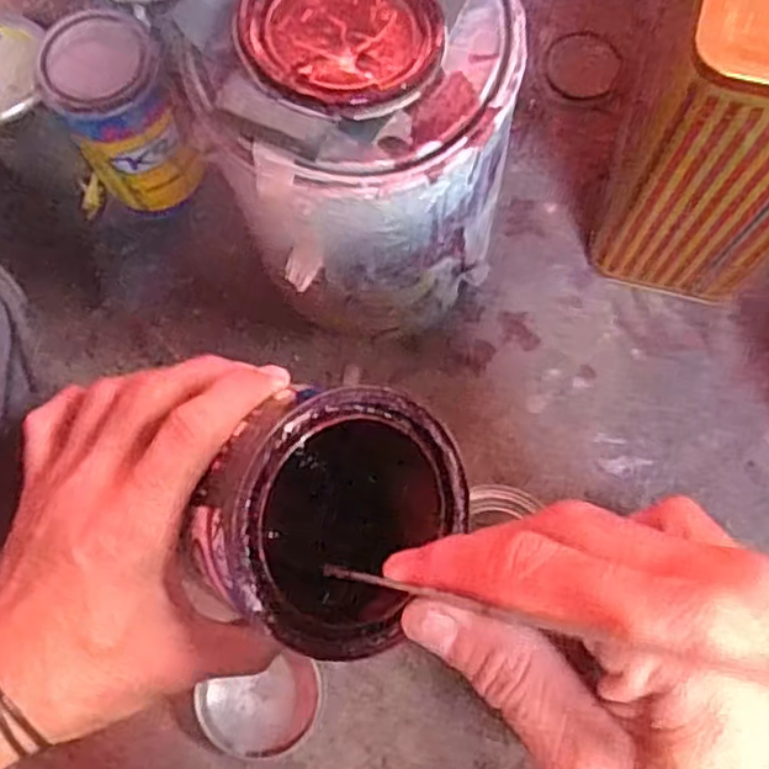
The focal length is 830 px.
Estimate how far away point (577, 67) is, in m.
0.596
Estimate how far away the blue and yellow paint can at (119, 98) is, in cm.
52.7
